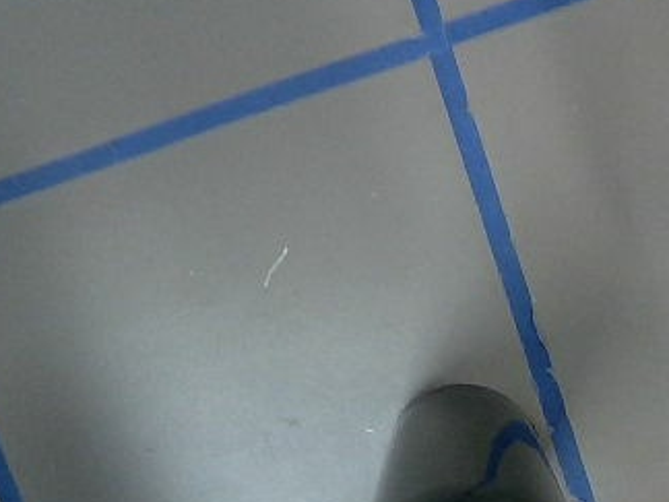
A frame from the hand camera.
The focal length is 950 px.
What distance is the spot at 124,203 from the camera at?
~419 mm
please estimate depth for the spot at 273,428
~420 mm
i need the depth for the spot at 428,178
~401 mm
